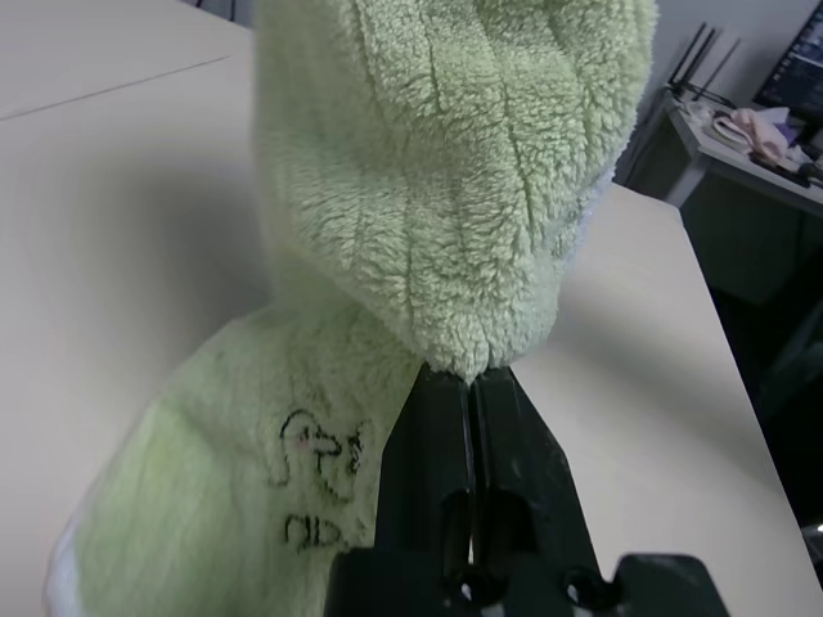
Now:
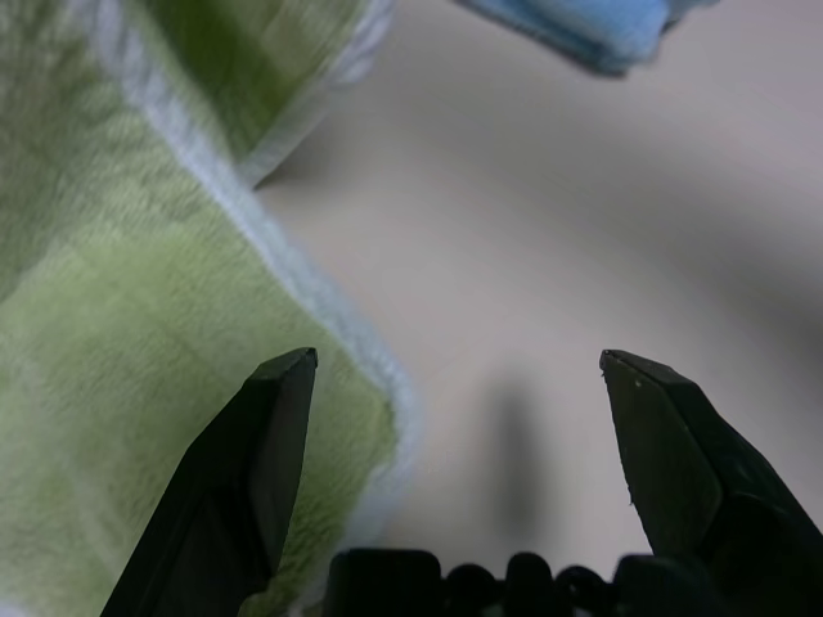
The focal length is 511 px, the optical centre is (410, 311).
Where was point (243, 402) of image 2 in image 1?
on the gripper
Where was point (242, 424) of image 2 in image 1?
on the gripper
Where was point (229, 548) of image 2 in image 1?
on the gripper
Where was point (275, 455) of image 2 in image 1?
on the gripper
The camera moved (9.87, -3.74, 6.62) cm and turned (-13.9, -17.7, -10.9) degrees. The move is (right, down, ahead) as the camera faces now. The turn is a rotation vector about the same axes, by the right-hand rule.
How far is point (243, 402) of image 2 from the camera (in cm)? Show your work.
Match in image 1: it moves with the camera, so can't triangulate
Estimated depth ≈ 8.8 cm
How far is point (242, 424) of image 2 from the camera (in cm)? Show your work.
Match in image 1: it moves with the camera, so can't triangulate
Estimated depth ≈ 8.1 cm
